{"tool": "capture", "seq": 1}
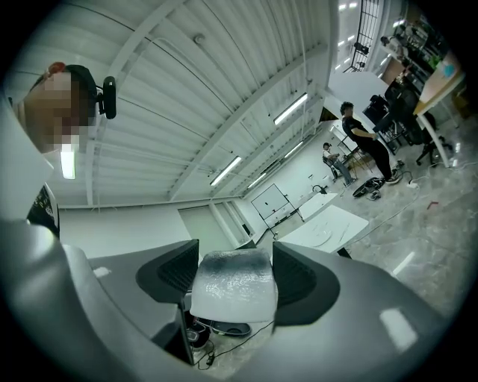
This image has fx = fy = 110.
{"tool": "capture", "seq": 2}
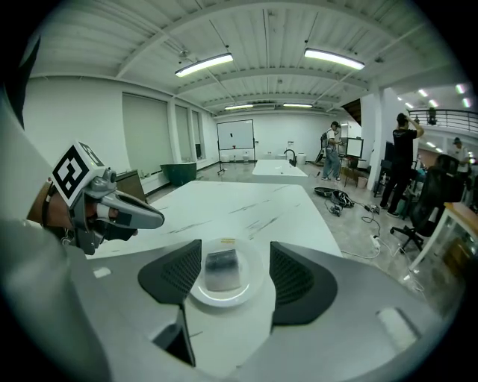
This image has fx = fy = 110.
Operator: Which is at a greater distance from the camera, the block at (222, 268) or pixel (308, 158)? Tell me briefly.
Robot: pixel (308, 158)
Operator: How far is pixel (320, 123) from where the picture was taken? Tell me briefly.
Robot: 14.3 feet.
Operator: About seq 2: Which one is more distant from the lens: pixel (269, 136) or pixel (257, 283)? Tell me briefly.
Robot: Pixel (269, 136) is more distant.
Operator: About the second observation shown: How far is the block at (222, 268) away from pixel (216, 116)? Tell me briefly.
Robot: Straight line: 20.8 feet.
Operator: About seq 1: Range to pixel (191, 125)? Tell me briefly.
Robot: Close to 5.8 feet.
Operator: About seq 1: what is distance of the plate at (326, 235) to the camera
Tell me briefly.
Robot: Maybe 1.9 feet.
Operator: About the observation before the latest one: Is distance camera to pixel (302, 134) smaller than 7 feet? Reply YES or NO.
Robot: NO
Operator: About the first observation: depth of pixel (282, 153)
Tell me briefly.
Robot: It's 15.8 feet away.
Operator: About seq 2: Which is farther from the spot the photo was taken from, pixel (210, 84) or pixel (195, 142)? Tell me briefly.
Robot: pixel (195, 142)
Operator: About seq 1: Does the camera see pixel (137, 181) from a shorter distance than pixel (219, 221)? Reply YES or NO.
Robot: YES
